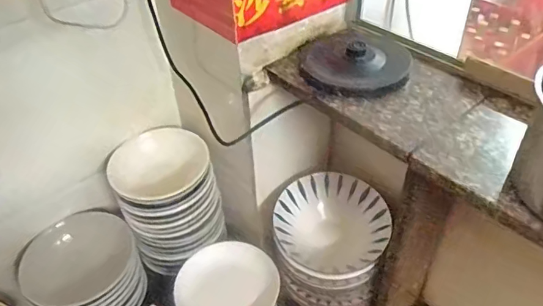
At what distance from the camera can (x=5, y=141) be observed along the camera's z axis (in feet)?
2.721

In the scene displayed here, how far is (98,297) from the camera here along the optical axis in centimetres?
75.8

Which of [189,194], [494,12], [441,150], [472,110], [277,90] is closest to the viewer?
[441,150]

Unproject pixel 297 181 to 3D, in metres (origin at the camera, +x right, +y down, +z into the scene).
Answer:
(0.046, 0.050, 0.819)

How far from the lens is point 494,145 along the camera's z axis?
1.720ft

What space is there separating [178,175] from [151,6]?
298mm

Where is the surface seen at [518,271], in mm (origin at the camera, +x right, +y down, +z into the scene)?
(461, 221, 868)

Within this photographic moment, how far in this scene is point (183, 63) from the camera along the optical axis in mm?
815

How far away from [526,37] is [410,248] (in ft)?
2.912

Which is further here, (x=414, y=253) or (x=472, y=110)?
(x=414, y=253)

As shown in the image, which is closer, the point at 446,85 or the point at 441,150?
the point at 441,150

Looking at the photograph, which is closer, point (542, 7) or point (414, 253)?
point (414, 253)

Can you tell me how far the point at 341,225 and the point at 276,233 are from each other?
128 millimetres

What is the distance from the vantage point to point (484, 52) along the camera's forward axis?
4.504 feet

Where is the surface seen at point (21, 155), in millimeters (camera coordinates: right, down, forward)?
(-456, 4, 848)

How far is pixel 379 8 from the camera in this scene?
0.796 m

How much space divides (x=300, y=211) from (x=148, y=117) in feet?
1.238

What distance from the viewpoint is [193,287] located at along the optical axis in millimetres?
779

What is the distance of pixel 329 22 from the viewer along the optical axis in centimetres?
71.4

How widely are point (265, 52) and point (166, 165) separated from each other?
0.991 ft

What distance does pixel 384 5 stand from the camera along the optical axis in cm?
79.5

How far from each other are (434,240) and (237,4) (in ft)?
1.551

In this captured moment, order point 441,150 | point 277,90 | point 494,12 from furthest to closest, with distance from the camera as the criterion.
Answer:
1. point 494,12
2. point 277,90
3. point 441,150
